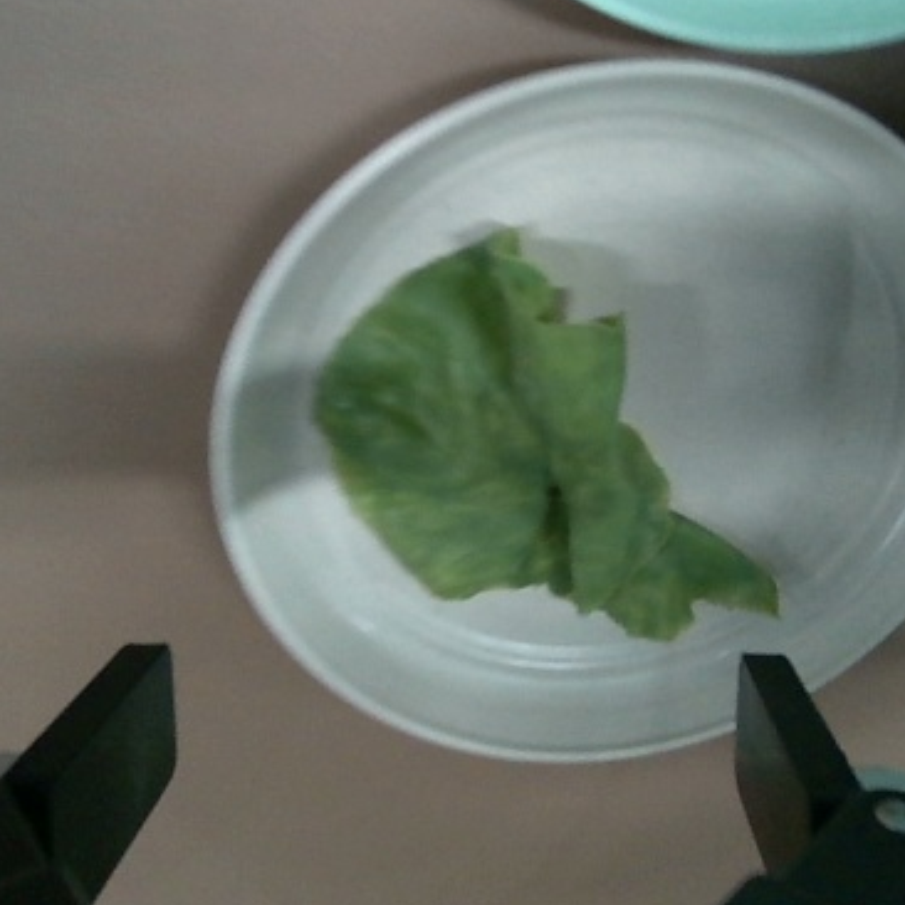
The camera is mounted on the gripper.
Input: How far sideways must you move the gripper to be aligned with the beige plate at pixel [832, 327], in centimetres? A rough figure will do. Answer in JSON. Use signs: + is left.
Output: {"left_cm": -9}
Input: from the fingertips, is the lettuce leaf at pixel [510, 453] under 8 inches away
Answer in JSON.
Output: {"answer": true}
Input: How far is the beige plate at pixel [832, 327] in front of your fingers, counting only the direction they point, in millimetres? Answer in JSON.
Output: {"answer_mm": 91}
